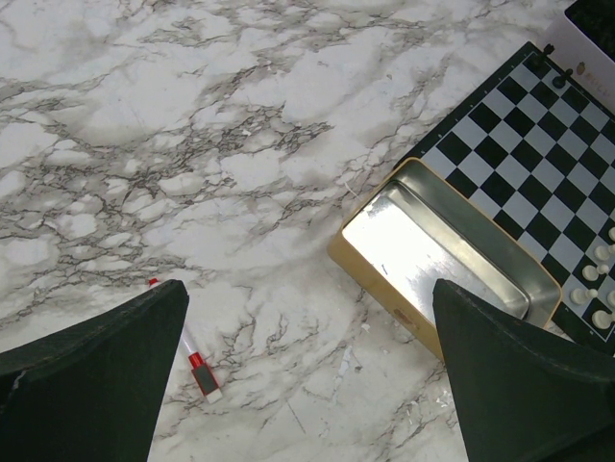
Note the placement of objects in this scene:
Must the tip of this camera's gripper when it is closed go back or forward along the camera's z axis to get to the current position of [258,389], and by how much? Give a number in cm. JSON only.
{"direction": "forward", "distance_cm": 19.2}

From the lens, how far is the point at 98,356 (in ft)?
0.30

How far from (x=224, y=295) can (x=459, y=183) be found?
0.26 m

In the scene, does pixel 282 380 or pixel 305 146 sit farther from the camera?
pixel 305 146

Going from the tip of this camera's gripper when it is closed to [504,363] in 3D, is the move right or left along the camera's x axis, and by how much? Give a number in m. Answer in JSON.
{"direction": "right", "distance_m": 0.043}

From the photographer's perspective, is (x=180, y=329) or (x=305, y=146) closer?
(x=180, y=329)

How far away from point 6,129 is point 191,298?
0.23 m

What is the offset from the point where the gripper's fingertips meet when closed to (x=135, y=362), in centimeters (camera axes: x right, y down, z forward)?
(-4.5, 1.4, -3.9)

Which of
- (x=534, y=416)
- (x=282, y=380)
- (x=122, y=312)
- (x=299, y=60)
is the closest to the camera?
(x=534, y=416)

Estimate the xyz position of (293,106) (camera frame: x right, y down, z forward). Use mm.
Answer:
(-14, -132, 445)

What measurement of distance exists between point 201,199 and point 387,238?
0.18 meters

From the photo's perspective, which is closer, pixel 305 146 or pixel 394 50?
pixel 305 146

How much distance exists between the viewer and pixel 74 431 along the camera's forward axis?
0.08 metres

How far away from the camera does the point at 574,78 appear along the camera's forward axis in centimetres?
53.2

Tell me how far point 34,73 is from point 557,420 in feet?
1.61

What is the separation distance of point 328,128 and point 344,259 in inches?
5.96

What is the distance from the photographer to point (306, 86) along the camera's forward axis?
0.46 metres

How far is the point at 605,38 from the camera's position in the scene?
55.2 centimetres

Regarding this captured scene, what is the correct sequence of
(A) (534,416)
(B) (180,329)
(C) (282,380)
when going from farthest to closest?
(C) (282,380), (B) (180,329), (A) (534,416)

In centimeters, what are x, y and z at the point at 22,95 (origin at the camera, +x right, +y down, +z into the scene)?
(-26.5, -12.6, 39.9)

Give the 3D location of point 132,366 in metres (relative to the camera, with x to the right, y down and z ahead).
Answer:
(-0.045, 0.035, 0.108)

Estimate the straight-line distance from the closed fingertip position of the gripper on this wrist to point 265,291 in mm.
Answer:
227

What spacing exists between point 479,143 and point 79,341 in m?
0.45

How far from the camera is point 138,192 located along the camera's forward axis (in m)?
0.38

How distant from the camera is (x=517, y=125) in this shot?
0.47m

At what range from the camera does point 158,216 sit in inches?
14.93

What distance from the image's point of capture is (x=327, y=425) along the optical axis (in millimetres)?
340
